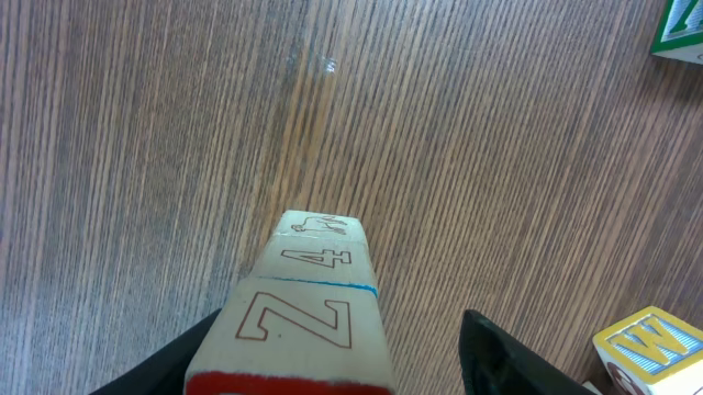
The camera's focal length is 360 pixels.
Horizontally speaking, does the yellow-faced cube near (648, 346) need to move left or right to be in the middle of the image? left
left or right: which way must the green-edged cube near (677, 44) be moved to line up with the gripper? left
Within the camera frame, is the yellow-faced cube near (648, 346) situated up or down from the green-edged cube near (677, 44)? down
